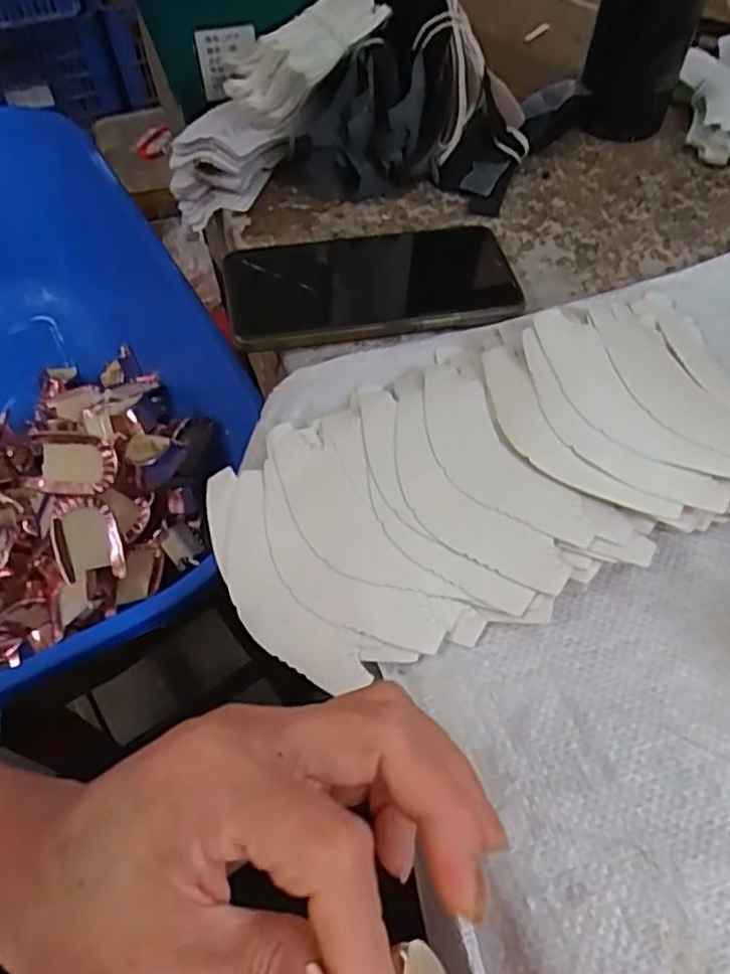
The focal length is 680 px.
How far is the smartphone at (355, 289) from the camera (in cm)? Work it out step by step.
Edges: (226, 304), (511, 270)
True span parallel to the image plane ≈ 16.2 cm
Span in the image = √((511 − 226)² + (304 − 270)²) = 287 px
Depth = focal length × true span / span in the image = 680 × 16.2 / 287 = 38.4 cm
